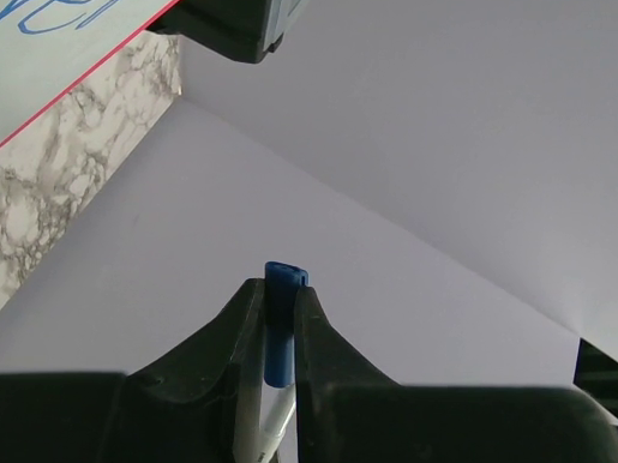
Let me check the distance from point (29, 230) to point (17, 54).
A. 0.452 m B. 0.262 m
=> A
What's the front-to-back distance from point (17, 54) to point (71, 307), relative to the camera?
A. 0.232 m B. 0.478 m C. 0.987 m
=> B
Measure how far point (599, 202) and point (323, 316) are from each other.
A. 0.677 m B. 0.386 m
=> A
Measure how far point (405, 240) and point (71, 307) are from each other.
A. 1.221 m B. 0.617 m C. 0.312 m
=> B
From where this photo was taken, how far away is point (29, 230)?
A. 0.648 m B. 0.328 m C. 1.282 m
=> A
For this image, determine the depth of point (553, 192).
A. 0.681 m B. 0.390 m C. 1.190 m
=> A
Compare the depth of point (405, 240) and point (599, 202). Which is farther?
A. point (599, 202) B. point (405, 240)
=> B
What is the distance between the camera and point (323, 316)?
A. 0.165 m B. 0.112 m
=> B
